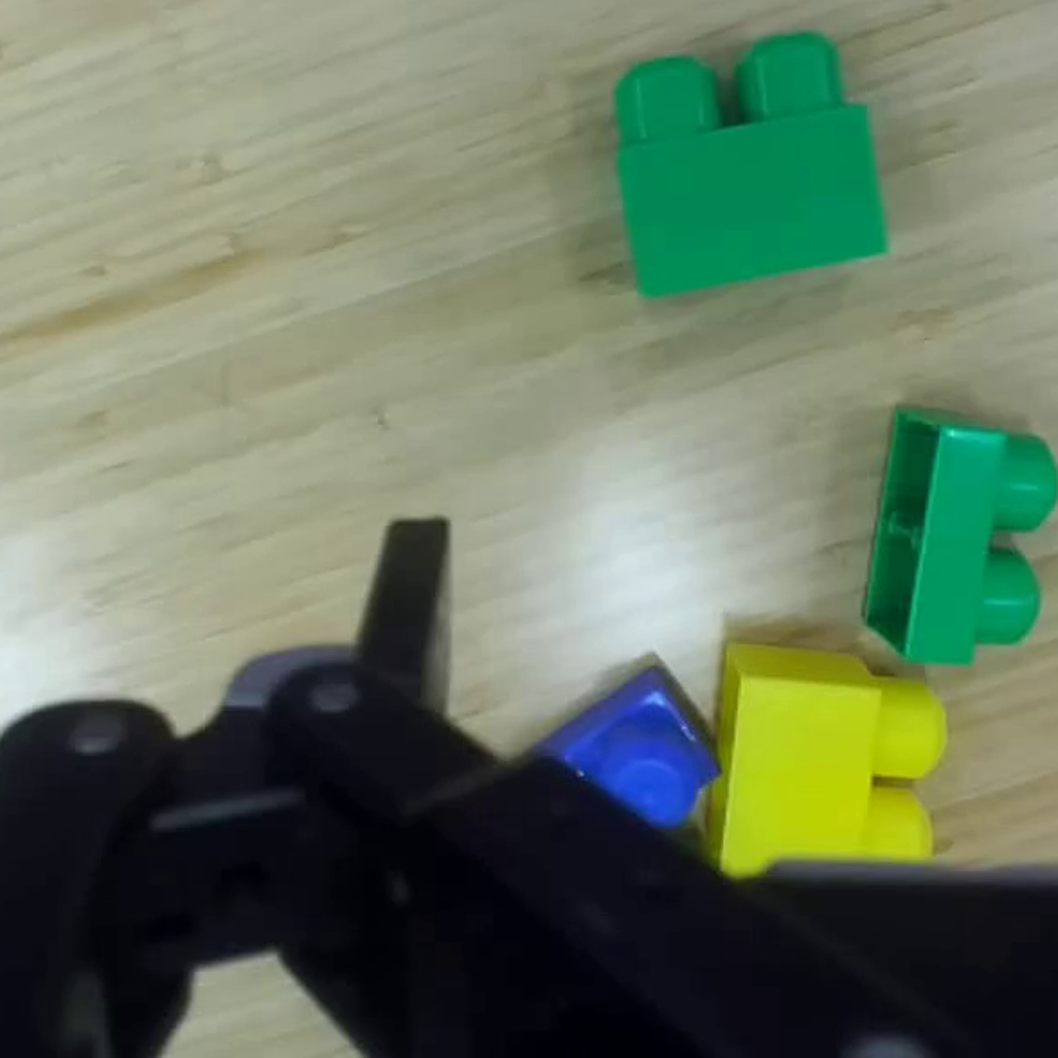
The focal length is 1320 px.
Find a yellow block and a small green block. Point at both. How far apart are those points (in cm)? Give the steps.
Yellow block: at (823, 727), depth ≈ 35.1 cm
Small green block: at (751, 197), depth ≈ 32.6 cm
Gap across the image ≈ 13.9 cm
Depth gap = 35.1 - 32.6 = 2.5 cm
Distance = √(gap across the image² + depth gap²) = √(13.9² + 2.5²) = 14.1 cm
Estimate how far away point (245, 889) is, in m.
0.113
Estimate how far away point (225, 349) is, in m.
0.364
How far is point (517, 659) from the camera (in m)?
0.380
